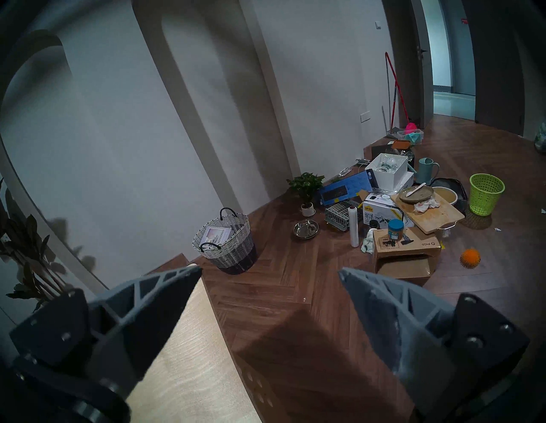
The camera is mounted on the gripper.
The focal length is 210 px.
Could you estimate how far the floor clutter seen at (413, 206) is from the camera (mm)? 1110 millimetres.
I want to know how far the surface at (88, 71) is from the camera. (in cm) Roughly 95.9 centimetres from the viewpoint.
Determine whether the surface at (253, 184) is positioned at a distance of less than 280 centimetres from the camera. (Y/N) Y
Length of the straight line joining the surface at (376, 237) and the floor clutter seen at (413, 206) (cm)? Best guess: 28.6 centimetres.
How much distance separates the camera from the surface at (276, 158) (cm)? The depth is 202.0 centimetres.
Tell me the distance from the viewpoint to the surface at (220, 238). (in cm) Approximately 136.4 centimetres.
